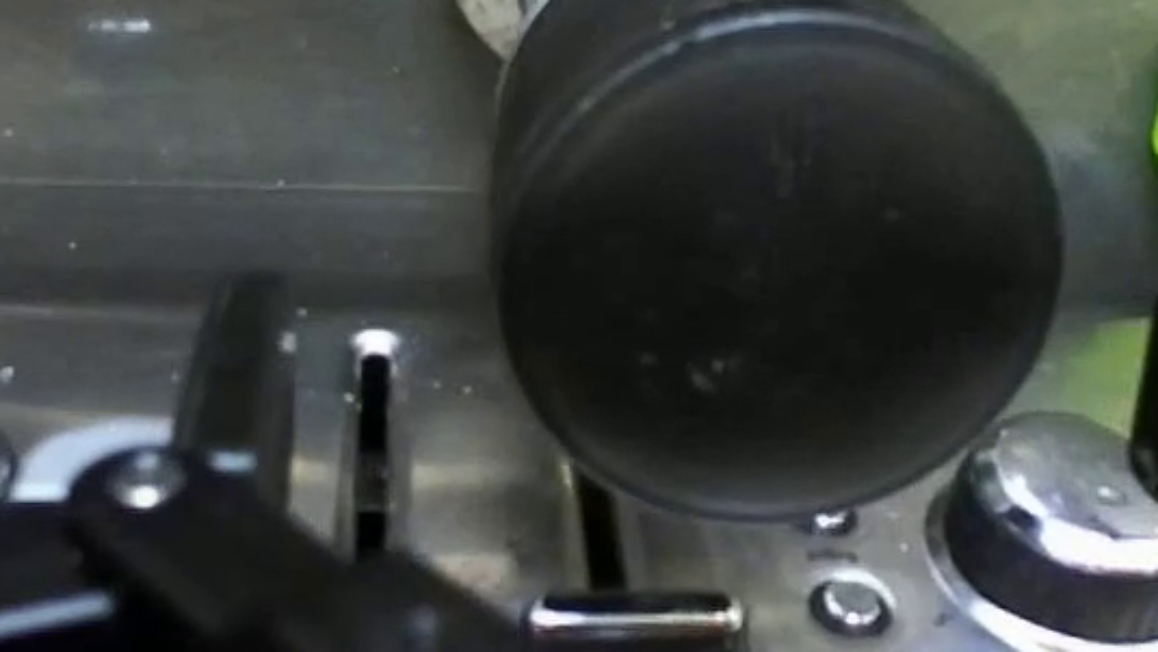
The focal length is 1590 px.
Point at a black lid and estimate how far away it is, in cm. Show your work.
Pixel: (771, 196)
Opposite edges: (492, 219), (1057, 219)
Apparent size = 1057 − 492 = 565 px
Real size ≈ 5.4 cm
Distance = focal length × real size / apparent size = 1590 × 5.4 / 565 = 15.2 cm
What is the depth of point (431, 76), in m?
0.30
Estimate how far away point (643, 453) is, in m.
0.16
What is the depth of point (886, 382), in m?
0.16
